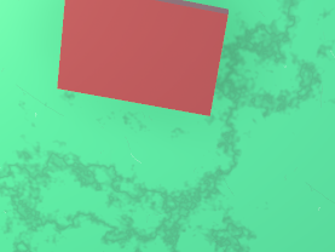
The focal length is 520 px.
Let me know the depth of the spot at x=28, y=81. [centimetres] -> 30.5 centimetres
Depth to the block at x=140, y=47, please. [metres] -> 0.246 metres
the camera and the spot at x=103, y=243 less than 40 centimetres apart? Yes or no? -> yes
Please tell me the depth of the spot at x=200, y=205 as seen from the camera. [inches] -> 12.3 inches
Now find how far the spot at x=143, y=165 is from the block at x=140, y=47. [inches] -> 3.5 inches
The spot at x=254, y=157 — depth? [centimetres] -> 30.1 centimetres
